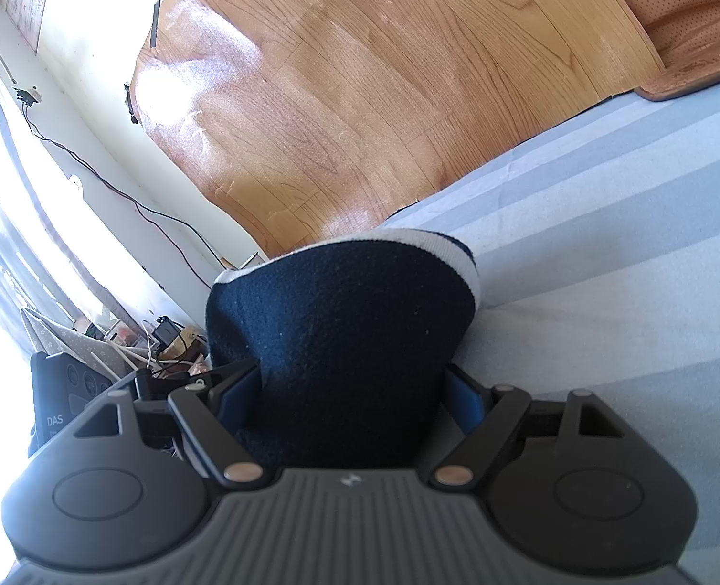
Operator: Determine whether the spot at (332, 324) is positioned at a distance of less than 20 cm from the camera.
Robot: Yep
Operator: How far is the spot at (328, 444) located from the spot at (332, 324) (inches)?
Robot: Approx. 1.6 in
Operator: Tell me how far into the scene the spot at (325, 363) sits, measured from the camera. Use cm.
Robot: Approx. 11.0 cm
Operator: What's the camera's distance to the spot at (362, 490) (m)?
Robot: Approx. 0.051 m
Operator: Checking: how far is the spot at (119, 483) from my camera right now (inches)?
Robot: Approx. 1.7 in
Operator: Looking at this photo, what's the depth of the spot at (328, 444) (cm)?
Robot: Approx. 10.8 cm
